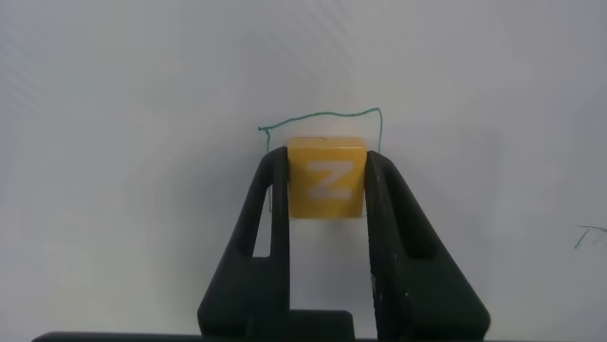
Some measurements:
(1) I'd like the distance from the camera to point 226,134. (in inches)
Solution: around 5.0 in
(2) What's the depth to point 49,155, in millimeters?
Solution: around 126 mm
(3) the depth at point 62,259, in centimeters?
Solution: around 14.5 cm
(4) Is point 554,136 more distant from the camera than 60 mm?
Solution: yes
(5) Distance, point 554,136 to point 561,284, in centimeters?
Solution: around 9.0 cm
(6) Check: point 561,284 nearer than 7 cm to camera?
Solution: no
